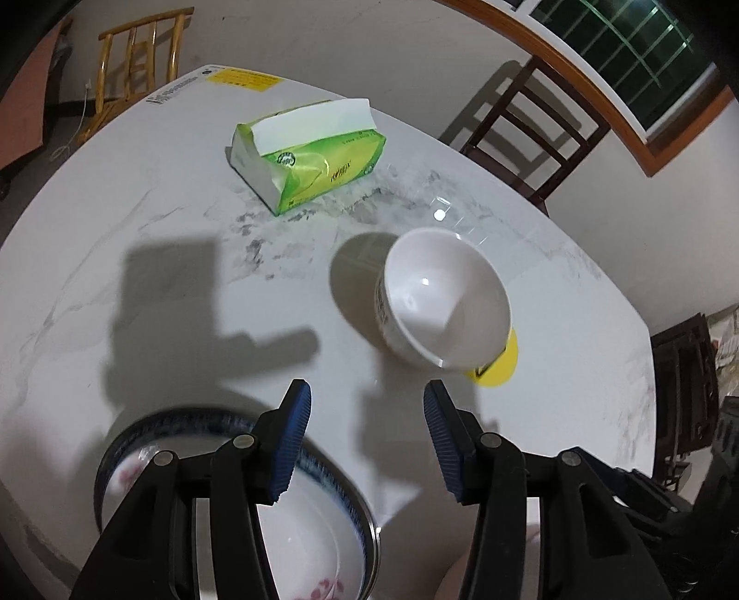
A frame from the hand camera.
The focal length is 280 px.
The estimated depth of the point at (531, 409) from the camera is 10.4 in.
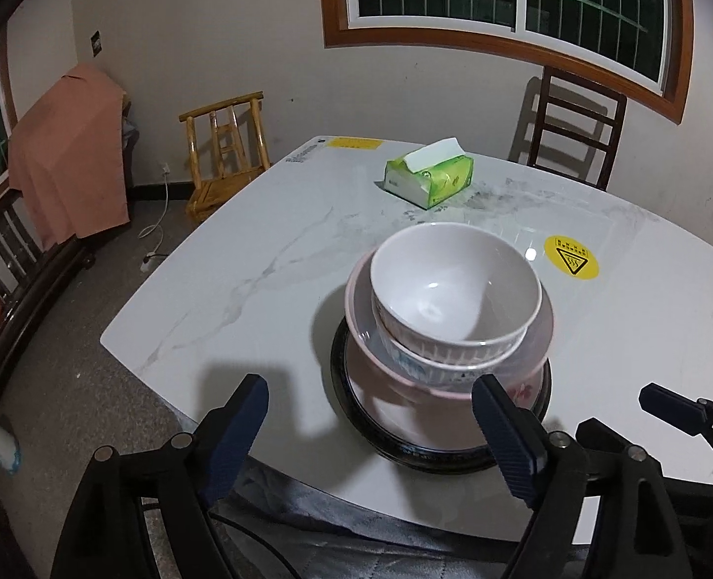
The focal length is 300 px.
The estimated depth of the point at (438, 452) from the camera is 7.2 in.
